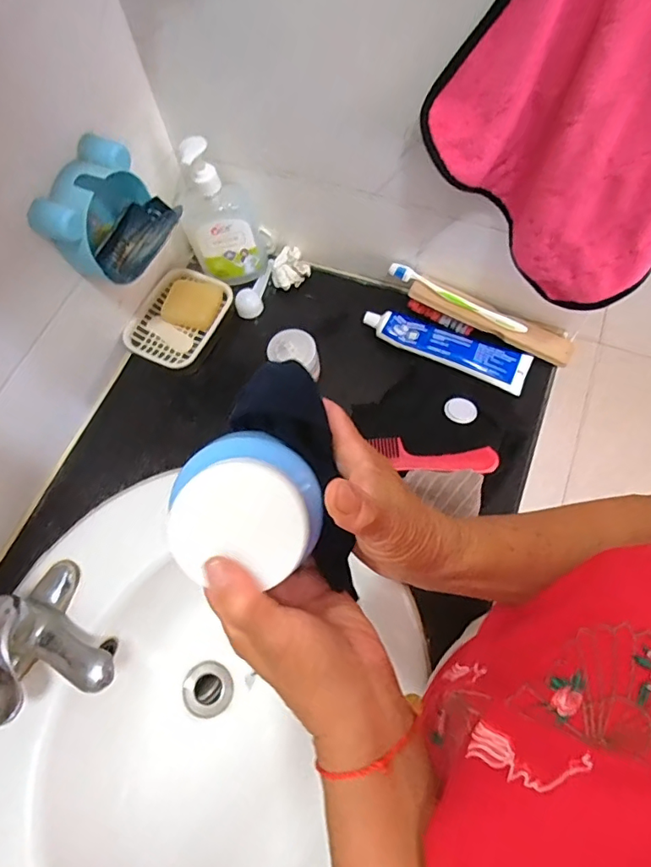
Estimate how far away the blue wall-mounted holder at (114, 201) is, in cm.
52.0
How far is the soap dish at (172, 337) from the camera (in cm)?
65.8
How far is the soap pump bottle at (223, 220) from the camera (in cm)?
62.6
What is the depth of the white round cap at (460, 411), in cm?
59.0
